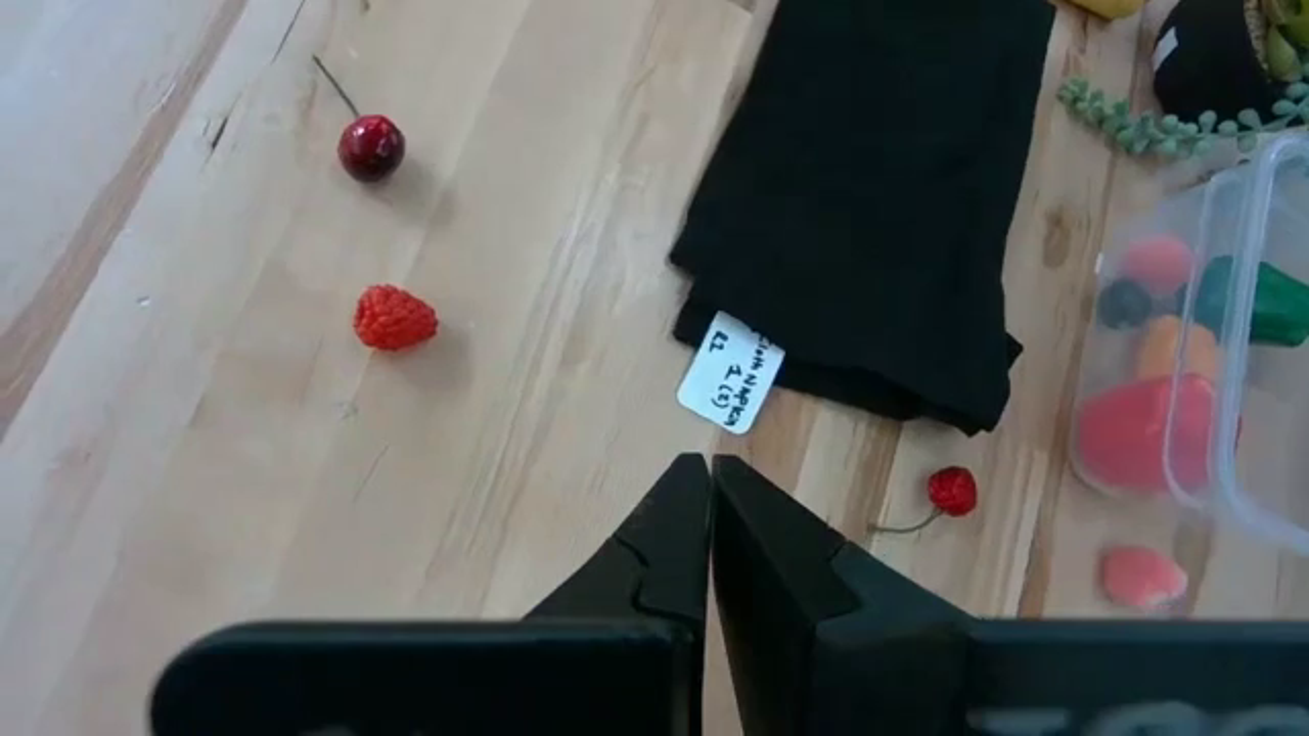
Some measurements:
<question>Scrolling through this picture from its upper end, which of the red cherry seen at x=371, y=150 or the raspberry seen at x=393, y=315 do you come across first?
[A] the raspberry
[B] the red cherry</question>
<answer>[B] the red cherry</answer>
<question>Trimming the image from the top edge downward, which of the red cherry seen at x=371, y=150 or the raspberry stays visible longer?
[A] the raspberry
[B] the red cherry</question>
<answer>[A] the raspberry</answer>
<question>Assuming grippers parked at each side edge of the image and the closer one picks things up, will the left gripper pick up the raspberry?
[A] no
[B] yes</question>
<answer>[B] yes</answer>
<question>Would nudging the camera rightward bring the red cherry seen at x=371, y=150 closer to the middle of the view?
[A] no
[B] yes</question>
<answer>[A] no</answer>
